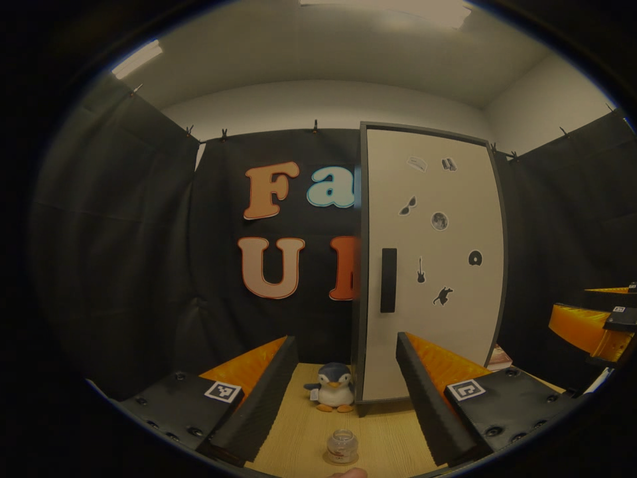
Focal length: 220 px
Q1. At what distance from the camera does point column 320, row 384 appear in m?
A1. Roughly 0.542 m.

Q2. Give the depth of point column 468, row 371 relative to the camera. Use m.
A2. Approximately 0.069 m.

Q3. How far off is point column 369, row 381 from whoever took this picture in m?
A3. It's 0.407 m away.

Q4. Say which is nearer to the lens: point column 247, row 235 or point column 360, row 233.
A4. The closer one is point column 360, row 233.

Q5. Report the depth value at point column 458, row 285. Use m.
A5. Estimated at 0.396 m.

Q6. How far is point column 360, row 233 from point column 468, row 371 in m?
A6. Around 0.395 m.

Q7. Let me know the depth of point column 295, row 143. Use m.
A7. It's 1.068 m away.

